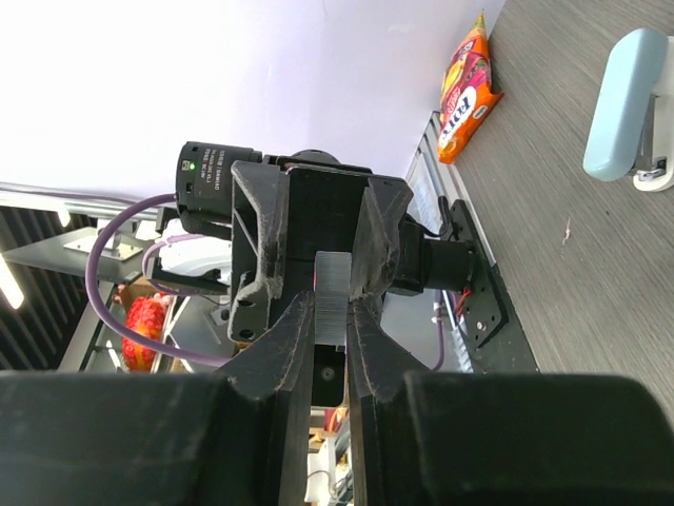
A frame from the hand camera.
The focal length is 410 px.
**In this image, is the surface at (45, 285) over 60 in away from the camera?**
yes

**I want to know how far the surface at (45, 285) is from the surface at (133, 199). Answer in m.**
Straight line: 2.736 m.

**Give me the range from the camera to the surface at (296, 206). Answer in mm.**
About 208 mm from the camera.

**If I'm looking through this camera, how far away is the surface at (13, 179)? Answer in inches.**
Depth: 30.1 in.

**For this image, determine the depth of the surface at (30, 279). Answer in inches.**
Roughly 110.4 in.

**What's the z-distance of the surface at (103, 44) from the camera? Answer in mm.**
593 mm from the camera.

